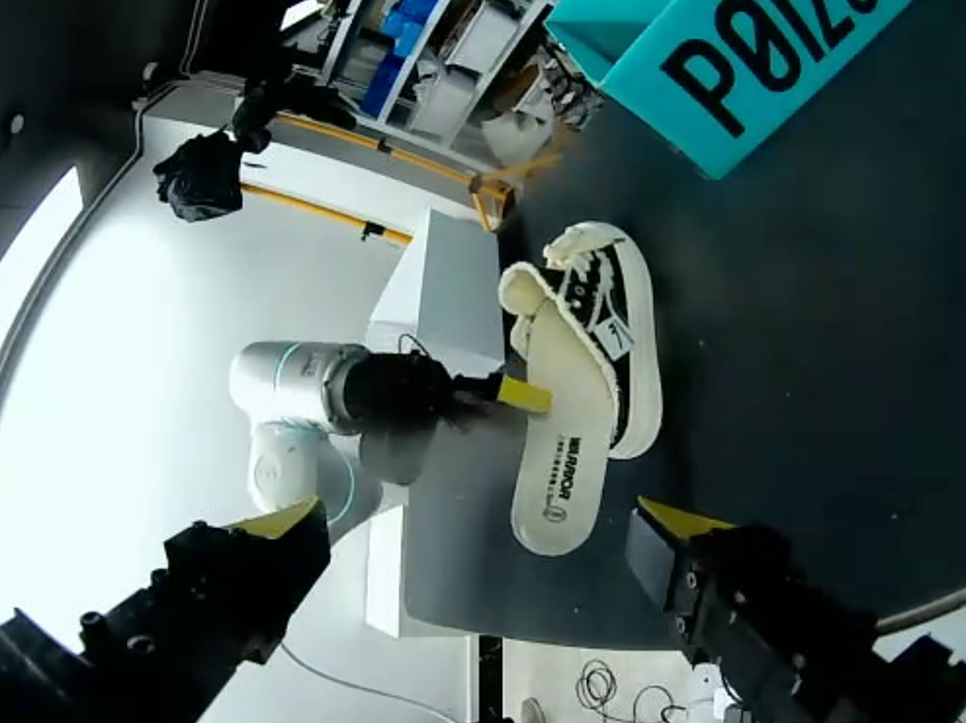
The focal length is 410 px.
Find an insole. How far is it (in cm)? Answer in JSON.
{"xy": [560, 485], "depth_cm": 29.3}
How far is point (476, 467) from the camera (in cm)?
60.4
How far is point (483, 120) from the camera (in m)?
2.35
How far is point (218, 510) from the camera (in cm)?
127.4
